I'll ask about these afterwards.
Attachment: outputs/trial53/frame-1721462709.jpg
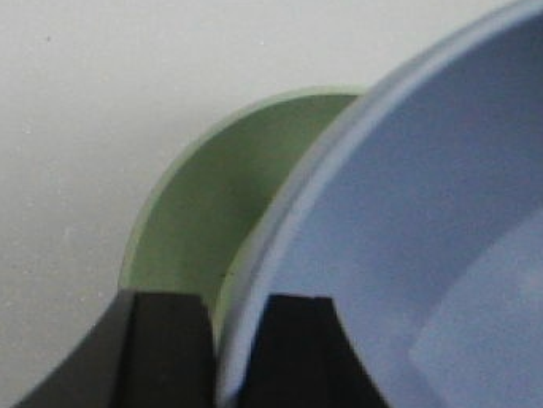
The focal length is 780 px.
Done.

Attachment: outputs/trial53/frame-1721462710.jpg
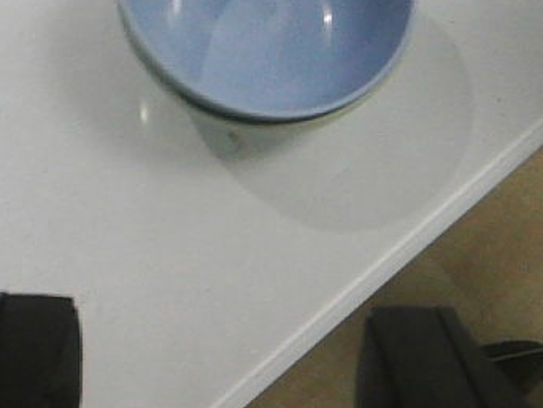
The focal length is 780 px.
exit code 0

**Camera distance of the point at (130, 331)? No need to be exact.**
The distance from the camera to the point at (130, 331) comes out to 14 inches.

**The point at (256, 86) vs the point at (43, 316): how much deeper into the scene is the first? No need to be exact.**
The difference in camera distance, the point at (256, 86) minus the point at (43, 316), is 10 inches.

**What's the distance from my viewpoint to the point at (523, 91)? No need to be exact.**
The point at (523, 91) has a depth from the camera of 16 inches.

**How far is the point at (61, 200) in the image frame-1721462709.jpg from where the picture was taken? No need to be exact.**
Looking through the camera, the point at (61, 200) in the image frame-1721462709.jpg is about 11 inches away.

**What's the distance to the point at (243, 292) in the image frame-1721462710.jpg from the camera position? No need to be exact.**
The distance between the lens and the point at (243, 292) in the image frame-1721462710.jpg is 14 inches.

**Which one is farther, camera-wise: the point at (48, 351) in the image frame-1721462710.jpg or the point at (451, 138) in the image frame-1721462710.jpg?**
Comparing the point at (451, 138) in the image frame-1721462710.jpg and the point at (48, 351) in the image frame-1721462710.jpg, the more distant object is the point at (451, 138) in the image frame-1721462710.jpg.

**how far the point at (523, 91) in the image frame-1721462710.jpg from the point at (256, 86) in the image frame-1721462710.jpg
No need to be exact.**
The straight-line distance between the point at (523, 91) in the image frame-1721462710.jpg and the point at (256, 86) in the image frame-1721462710.jpg is 5 inches.

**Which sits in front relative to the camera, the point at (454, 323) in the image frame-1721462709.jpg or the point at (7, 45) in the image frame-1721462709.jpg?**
Out of the point at (454, 323) in the image frame-1721462709.jpg and the point at (7, 45) in the image frame-1721462709.jpg, closest to the camera is the point at (454, 323) in the image frame-1721462709.jpg.

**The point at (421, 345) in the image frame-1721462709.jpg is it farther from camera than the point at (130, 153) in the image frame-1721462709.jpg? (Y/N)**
N

